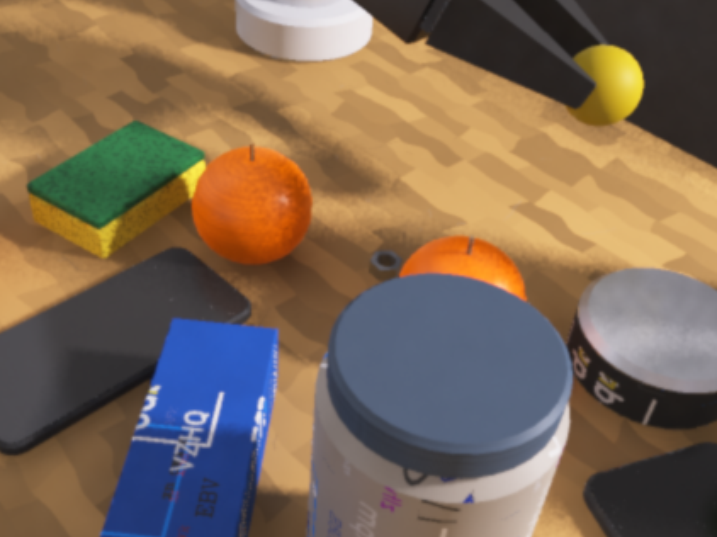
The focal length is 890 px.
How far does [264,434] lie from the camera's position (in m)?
0.39

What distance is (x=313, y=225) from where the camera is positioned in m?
0.52

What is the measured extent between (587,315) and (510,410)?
196 millimetres

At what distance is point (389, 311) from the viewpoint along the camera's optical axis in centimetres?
27.3

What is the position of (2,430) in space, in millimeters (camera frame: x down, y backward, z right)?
(71, -385, -156)

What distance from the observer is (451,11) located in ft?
1.48

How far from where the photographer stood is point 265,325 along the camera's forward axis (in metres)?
0.46

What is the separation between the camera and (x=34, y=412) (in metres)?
0.39

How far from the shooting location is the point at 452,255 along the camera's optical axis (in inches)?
16.46

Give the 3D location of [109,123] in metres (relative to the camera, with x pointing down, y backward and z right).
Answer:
(-0.097, -0.588, -0.166)

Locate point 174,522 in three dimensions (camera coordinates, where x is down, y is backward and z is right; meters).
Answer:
(0.093, -0.323, -0.068)

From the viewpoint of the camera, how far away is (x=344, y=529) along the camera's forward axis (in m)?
0.28

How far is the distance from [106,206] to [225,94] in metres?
0.18

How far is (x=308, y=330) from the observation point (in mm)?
456
